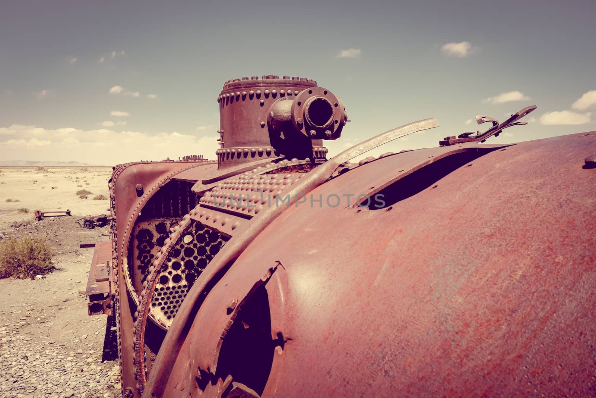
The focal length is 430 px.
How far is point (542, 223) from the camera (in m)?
1.393
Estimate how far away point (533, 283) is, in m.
1.310
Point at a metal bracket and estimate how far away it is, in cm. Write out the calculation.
Position in the image: (491, 130)
Endpoints: (441, 146), (535, 108)
Apparent size = √((535 - 441)² + (146 - 108)²) = 101 px
Actual size ≈ 50.0 cm
Distance from the camera = focal length · actual size / apparent size = 430 · 50.0 / 101 = 212.9 cm
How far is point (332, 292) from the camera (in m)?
1.561
